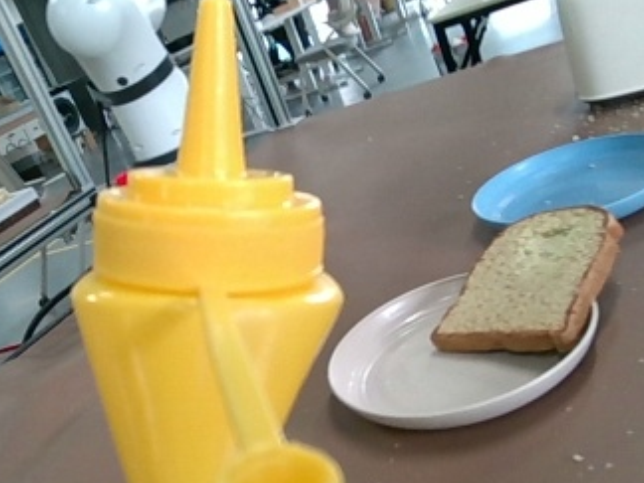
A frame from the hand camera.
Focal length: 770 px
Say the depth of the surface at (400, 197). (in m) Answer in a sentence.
In this image, the depth of the surface at (400, 197) is roughly 0.994 m.
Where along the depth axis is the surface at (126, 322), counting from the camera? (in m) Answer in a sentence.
The camera is separated from the surface at (126, 322) by 0.106 m.
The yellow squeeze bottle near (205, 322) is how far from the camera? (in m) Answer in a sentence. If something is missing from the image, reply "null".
The yellow squeeze bottle near (205, 322) appears at a camera distance of 0.107 m.
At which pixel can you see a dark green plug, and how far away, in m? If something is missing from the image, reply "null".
null
